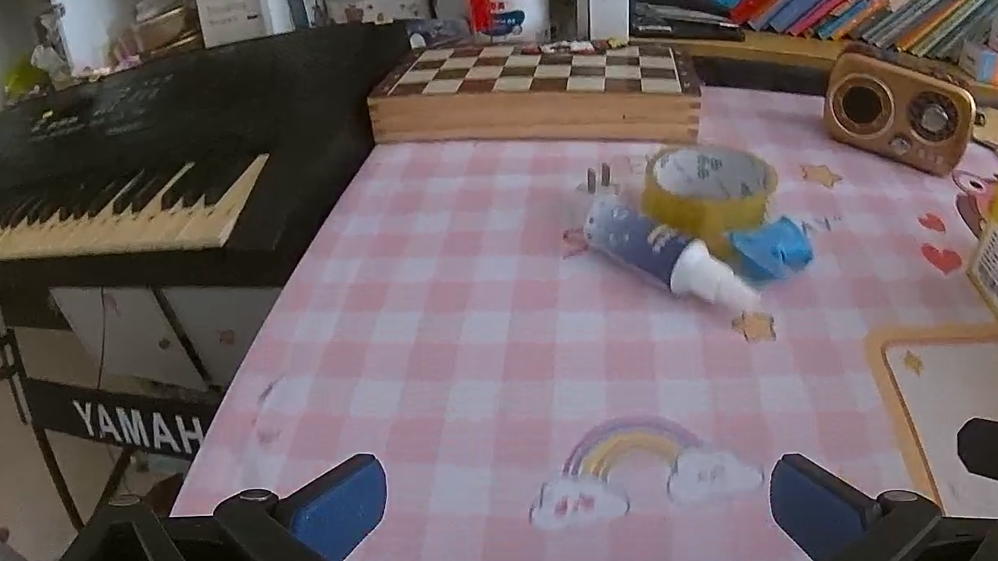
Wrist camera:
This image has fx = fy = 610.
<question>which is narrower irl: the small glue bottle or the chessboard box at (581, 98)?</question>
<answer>the small glue bottle</answer>
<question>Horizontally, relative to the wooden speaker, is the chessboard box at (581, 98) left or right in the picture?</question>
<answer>left</answer>
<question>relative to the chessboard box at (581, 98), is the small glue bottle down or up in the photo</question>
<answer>down</answer>
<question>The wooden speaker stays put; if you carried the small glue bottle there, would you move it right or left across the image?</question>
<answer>right</answer>
